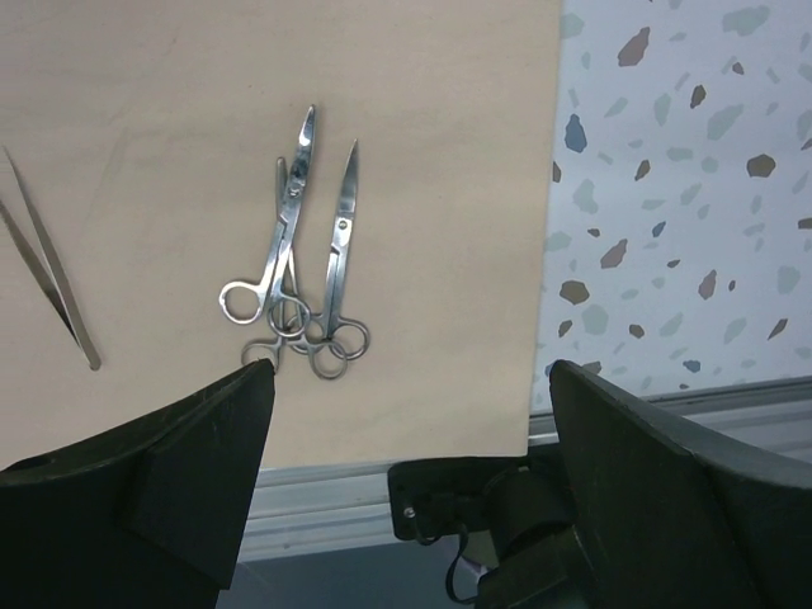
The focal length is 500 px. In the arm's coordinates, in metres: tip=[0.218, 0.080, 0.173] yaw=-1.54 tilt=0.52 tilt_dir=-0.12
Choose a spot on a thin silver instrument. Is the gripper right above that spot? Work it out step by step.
Thin silver instrument: at (52, 279)
Spot straight below the gripper: (391, 246)
Error right in the picture ≈ -0.198 m
Error up in the picture ≈ -0.015 m
Picture right, in the arm's axes = (cos(yaw), sin(yaw)) = (cos(-1.54), sin(-1.54)) = (0.031, -1.000)
Picture up, in the arm's axes = (-sin(yaw), cos(yaw)) = (1.000, 0.031)
Move = error right * picture right + error up * picture up = -0.198 * (0.031, -1.000) + (-0.015) * (1.000, 0.031) = (-0.021, 0.198) m
Target = tip + move = (0.218, 0.080) + (-0.021, 0.198) = (0.197, 0.278) m
Distance to move = sqrt((-0.021)^2 + 0.198^2) = 0.199 m
Lined up (within 0.02 m)? 0.199 >= 0.02, so no
